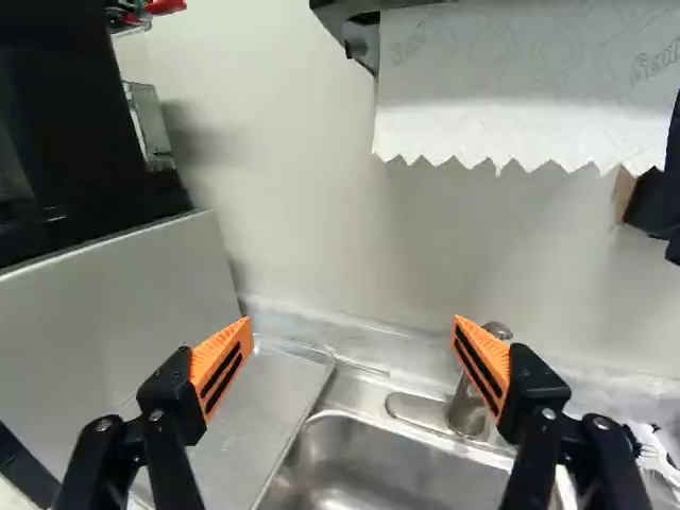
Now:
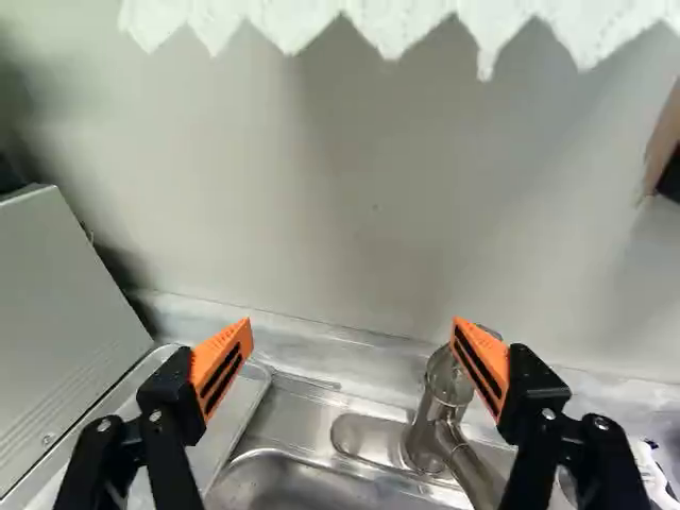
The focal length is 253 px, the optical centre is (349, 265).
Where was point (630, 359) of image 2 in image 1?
[628, 354]
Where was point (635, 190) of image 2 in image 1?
[607, 220]
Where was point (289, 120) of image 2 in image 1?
[376, 177]
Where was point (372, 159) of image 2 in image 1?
[428, 201]
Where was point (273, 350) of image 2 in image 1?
[337, 341]
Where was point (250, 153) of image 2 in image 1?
[346, 196]
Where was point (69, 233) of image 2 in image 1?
[218, 242]
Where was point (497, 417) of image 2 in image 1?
on the gripper
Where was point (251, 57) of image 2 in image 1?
[358, 142]
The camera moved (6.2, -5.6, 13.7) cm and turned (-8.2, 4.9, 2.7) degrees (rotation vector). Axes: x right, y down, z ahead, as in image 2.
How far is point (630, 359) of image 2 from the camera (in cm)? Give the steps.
Match in image 1: (628, 354)
Lens distortion: too large to triangulate
Estimated depth: about 30.9 cm
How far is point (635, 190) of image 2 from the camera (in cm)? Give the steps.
Match in image 1: (607, 220)
Lens distortion: too large to triangulate
Estimated depth: about 21.4 cm
